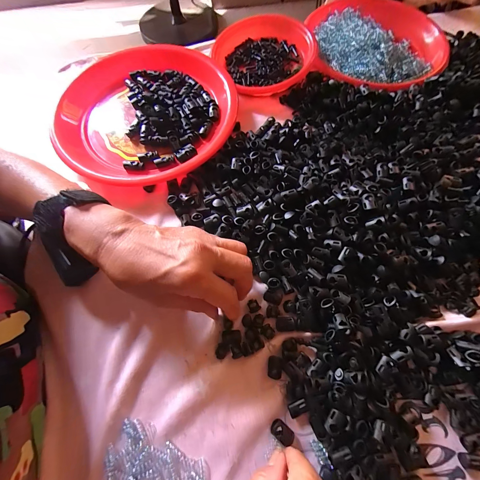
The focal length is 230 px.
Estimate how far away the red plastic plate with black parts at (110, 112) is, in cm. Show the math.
Edges: (54, 116), (237, 116)
Physical size ≈ 26.6 cm
Size in pixels = 237 − 54 = 183 px
Distance = focal length × physical size ÷ size in pixels = 230 × 26.6 ÷ 183 = 33.4 cm
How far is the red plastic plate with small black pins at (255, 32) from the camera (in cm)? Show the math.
Edges: (211, 54), (316, 54)
Physical size ≈ 17.1 cm
Size in pixels = 316 − 211 = 105 px
Distance = focal length × physical size ÷ size in pixels = 230 × 17.1 ÷ 105 = 37.5 cm
